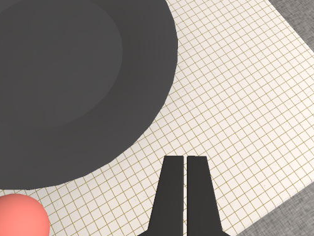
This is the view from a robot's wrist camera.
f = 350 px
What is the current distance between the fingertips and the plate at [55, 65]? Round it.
Around 11 in.

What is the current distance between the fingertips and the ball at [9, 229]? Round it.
Around 8 in.

